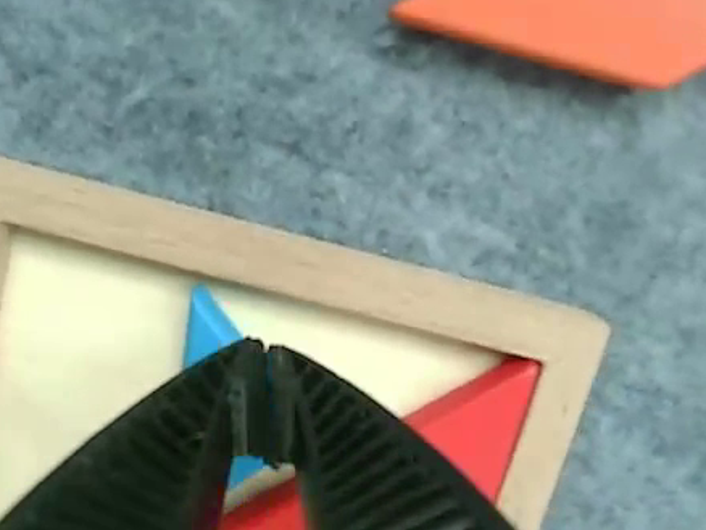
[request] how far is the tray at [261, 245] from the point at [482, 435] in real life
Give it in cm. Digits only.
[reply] 5.4
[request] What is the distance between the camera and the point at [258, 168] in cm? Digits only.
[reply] 13.5
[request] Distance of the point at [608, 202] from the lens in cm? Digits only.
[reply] 13.9
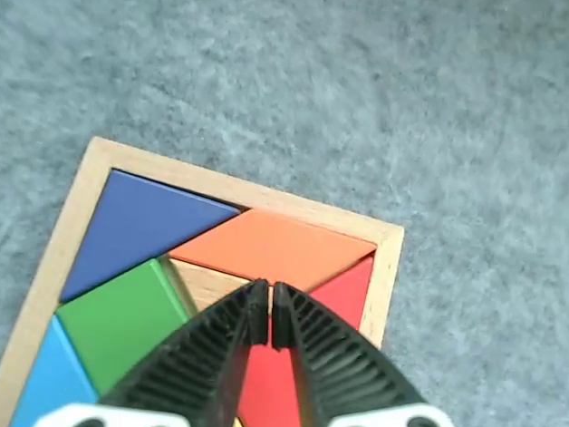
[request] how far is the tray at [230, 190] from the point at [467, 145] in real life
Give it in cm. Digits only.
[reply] 10.5
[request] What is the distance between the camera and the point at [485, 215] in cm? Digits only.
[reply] 17.3
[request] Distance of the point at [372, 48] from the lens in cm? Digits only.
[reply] 18.1
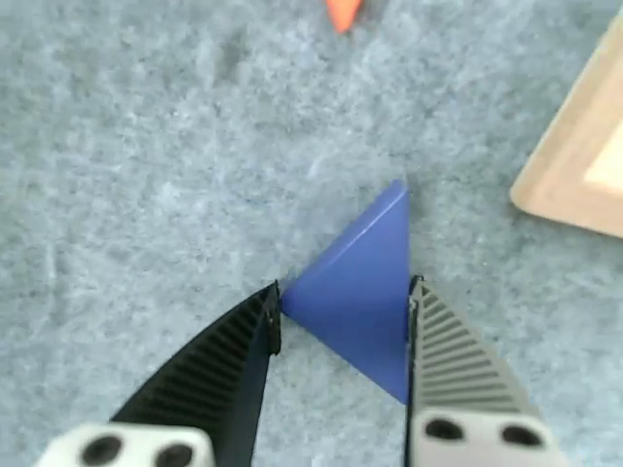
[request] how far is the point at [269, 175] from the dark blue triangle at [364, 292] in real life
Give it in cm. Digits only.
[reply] 4.0
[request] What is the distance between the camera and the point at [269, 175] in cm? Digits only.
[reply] 10.6
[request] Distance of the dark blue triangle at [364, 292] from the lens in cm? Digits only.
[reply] 11.6
